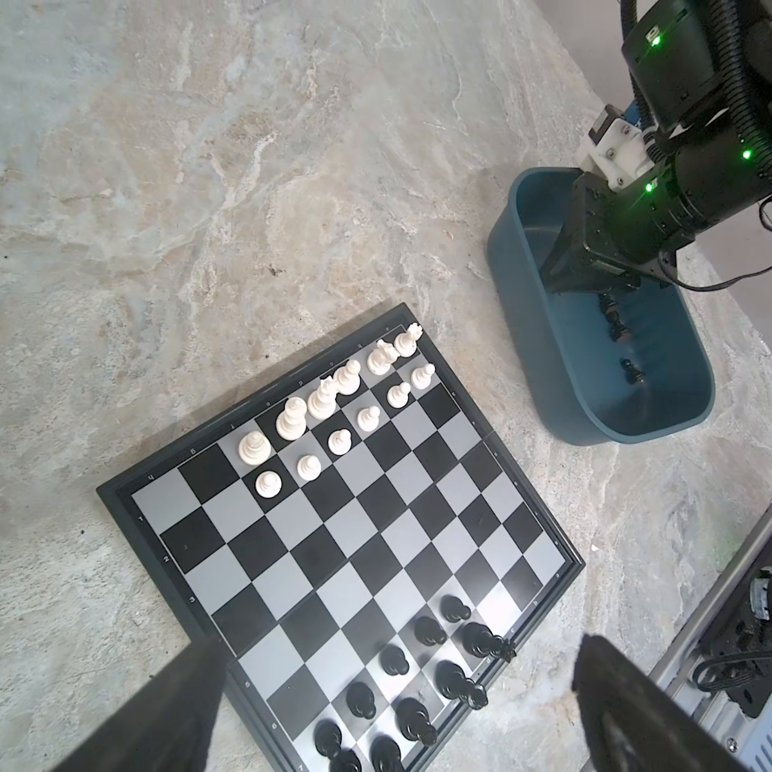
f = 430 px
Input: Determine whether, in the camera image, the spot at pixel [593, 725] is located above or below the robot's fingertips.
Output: below
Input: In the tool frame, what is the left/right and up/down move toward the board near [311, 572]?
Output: left: 54 mm / down: 126 mm
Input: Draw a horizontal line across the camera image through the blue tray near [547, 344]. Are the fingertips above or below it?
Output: below
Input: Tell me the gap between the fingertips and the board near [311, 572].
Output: 201 mm
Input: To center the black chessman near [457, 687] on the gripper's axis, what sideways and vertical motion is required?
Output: right: 40 mm / down: 186 mm
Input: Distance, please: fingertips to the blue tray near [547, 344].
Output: 312 mm
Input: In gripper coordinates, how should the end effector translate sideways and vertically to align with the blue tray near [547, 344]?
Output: right: 128 mm / down: 28 mm
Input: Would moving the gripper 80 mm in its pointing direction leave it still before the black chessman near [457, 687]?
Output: yes
